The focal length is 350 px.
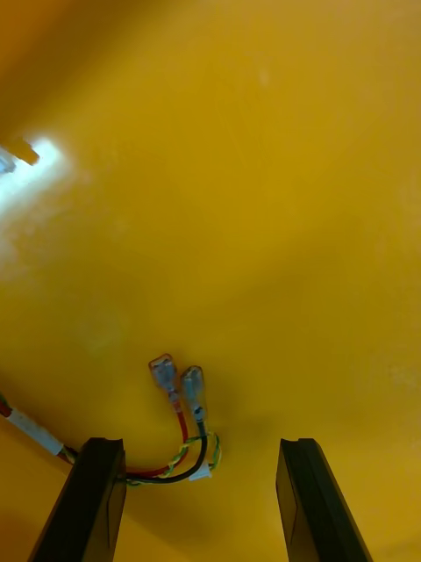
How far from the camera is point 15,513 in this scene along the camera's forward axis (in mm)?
122

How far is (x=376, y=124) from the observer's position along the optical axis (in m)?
0.075

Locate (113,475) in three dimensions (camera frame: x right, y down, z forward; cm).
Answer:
(-2.3, 5.0, 8.9)

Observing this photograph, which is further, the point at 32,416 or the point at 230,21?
the point at 32,416

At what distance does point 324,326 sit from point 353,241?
27 millimetres

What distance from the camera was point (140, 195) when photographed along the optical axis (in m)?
0.084

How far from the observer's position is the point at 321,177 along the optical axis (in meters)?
0.081

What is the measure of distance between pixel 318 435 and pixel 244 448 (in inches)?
1.08

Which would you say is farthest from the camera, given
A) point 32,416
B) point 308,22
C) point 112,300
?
point 32,416

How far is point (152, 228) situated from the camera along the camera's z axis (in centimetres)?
8.8

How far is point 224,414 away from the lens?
0.120 meters

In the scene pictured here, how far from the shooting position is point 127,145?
79 mm

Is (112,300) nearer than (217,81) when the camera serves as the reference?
No

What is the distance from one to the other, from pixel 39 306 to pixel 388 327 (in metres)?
0.102

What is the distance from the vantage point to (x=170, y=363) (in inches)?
4.16

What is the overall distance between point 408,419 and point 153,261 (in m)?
0.102

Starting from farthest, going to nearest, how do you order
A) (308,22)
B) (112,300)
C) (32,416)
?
(32,416)
(112,300)
(308,22)

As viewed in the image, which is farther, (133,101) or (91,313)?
(91,313)

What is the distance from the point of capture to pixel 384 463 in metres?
0.129

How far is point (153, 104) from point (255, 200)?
0.032 metres

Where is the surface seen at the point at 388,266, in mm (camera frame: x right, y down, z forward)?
(49, -4, 91)

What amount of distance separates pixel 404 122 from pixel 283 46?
0.102 ft

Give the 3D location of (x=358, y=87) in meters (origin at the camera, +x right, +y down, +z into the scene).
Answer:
(0.033, -0.041, 0.072)
